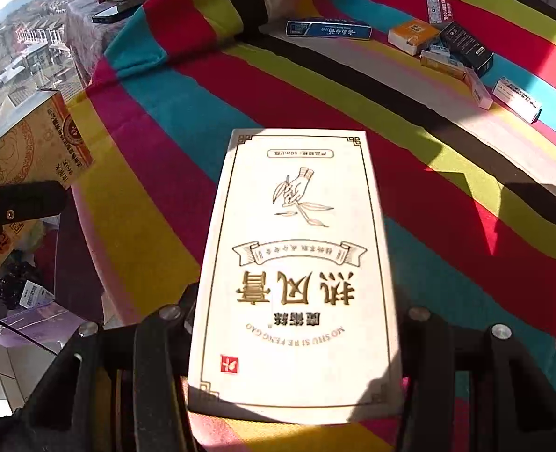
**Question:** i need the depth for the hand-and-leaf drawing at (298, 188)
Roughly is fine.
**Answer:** 90 millimetres

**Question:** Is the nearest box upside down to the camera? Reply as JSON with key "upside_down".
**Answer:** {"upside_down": true}

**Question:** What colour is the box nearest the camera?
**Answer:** It is white or cream.

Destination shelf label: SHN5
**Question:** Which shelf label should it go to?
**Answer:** Shelf label SHN5

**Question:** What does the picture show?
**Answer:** A gripper is at a pale box with Chinese writing over a striped cloth, with several other small boxes lying farther back.

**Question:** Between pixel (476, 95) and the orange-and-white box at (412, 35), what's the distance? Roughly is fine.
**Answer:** 136 millimetres

